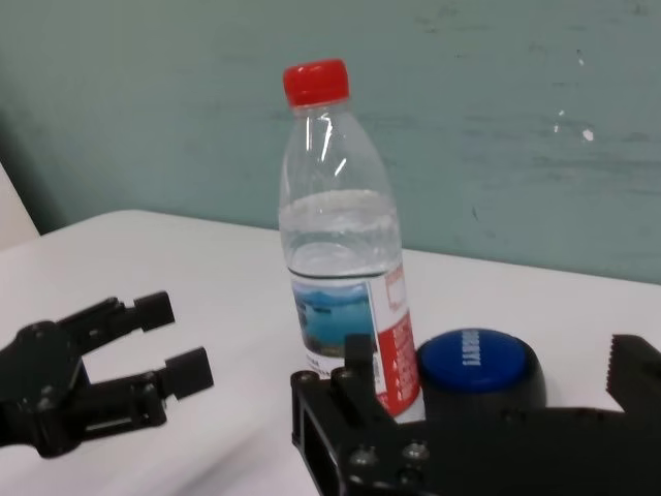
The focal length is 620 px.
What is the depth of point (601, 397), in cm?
40.0
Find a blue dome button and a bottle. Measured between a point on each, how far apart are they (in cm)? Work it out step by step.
Blue dome button: pixel (465, 361), depth: about 38.6 cm
Bottle: pixel (338, 212), depth: about 30.6 cm
Offset across the image: about 11.6 cm
Depth offset = 38.6 - 30.6 = 8.0 cm
Total distance = sqrt(offset across the image^2 + depth offset^2) = sqrt(11.6^2 + 8.0^2) = 14.1 cm
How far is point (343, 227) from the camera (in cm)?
30.7
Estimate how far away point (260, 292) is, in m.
0.622
